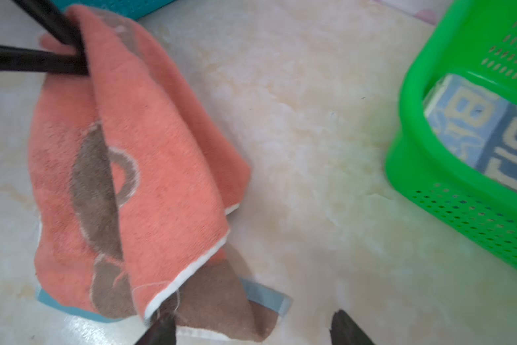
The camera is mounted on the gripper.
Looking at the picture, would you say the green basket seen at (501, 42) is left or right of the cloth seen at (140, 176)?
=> right
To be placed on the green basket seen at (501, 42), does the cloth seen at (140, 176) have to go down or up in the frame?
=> up
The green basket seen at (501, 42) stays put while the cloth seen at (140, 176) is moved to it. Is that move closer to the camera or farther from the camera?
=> farther
